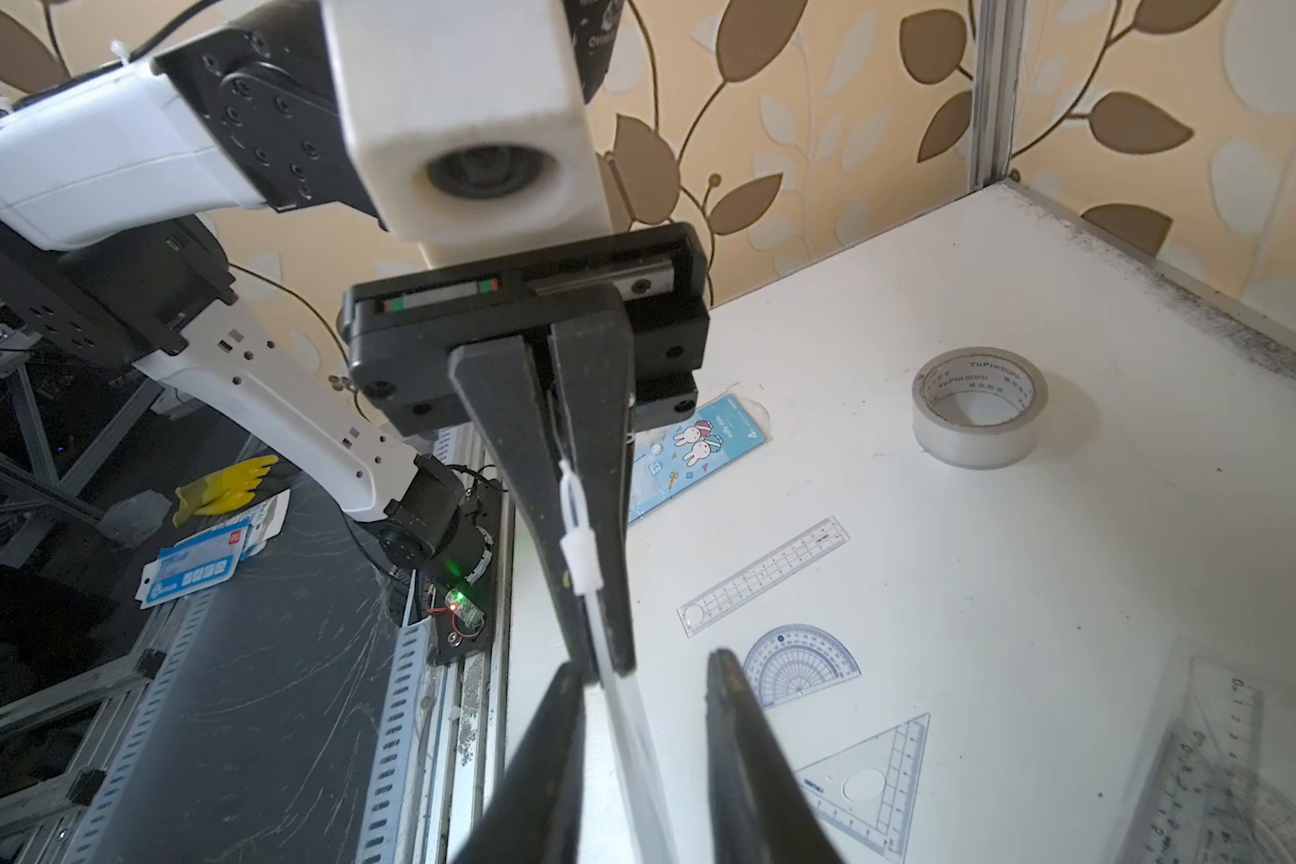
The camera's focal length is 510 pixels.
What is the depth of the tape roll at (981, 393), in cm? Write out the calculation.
Actual size ≈ 10.2 cm
Edge pixels: (979, 347), (979, 468)
Apparent size = 468 - 347 = 121 px
Distance = focal length · actual size / apparent size = 510 · 10.2 / 121 = 43.0 cm
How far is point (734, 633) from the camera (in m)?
0.417
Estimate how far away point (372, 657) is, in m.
0.541
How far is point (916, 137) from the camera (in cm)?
68.0
